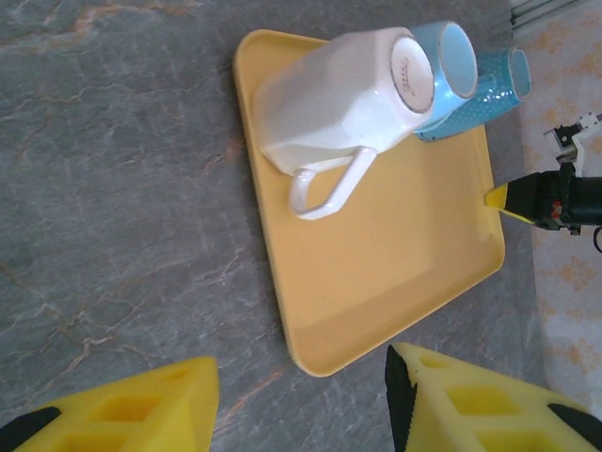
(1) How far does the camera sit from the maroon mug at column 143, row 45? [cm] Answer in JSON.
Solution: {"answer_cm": null}
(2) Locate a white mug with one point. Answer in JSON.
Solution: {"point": [329, 108]}
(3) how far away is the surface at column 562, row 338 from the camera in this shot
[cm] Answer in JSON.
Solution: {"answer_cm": 65.2}
